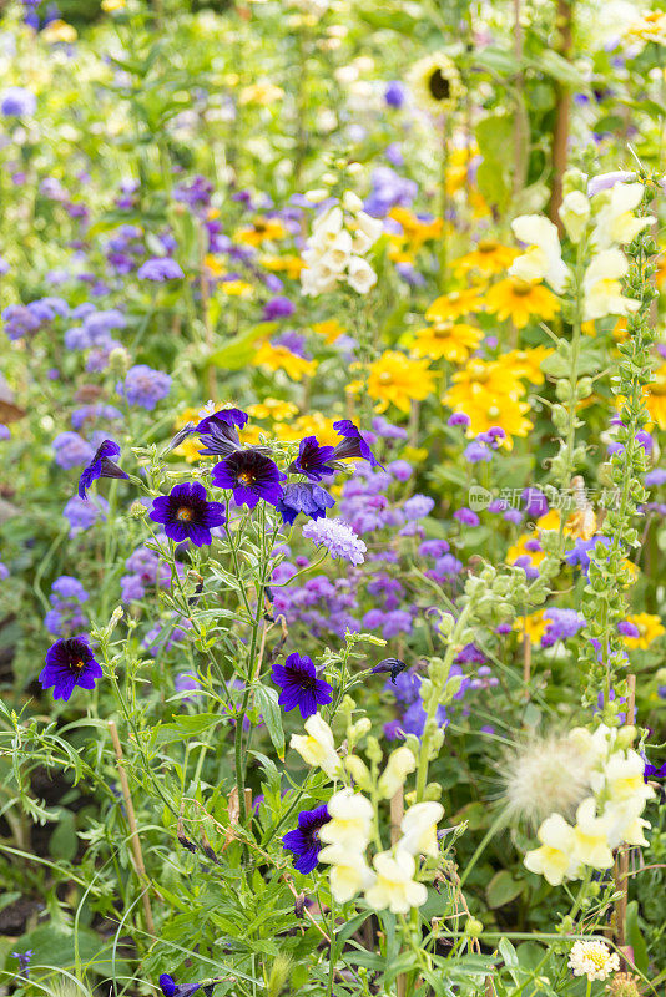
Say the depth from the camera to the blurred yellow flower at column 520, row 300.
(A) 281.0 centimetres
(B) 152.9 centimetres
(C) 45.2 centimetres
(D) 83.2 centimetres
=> (B) 152.9 centimetres
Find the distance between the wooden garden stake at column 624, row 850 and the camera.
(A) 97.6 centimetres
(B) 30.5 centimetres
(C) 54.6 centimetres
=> (A) 97.6 centimetres
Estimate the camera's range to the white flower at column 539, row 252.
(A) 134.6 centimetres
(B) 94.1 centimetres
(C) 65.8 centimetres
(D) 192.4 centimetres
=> (B) 94.1 centimetres
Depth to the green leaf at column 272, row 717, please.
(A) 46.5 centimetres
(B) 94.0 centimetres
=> (B) 94.0 centimetres
